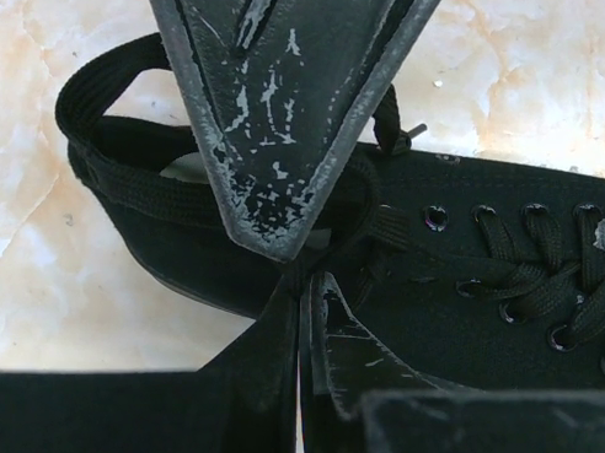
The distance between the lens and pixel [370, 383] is 80 millimeters.
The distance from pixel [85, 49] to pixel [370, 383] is 249 millimeters.
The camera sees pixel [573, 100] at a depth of 219 millimeters.
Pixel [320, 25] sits 85 millimeters from the camera.
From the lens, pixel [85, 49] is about 266 millimeters away.
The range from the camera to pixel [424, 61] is 235 millimeters.
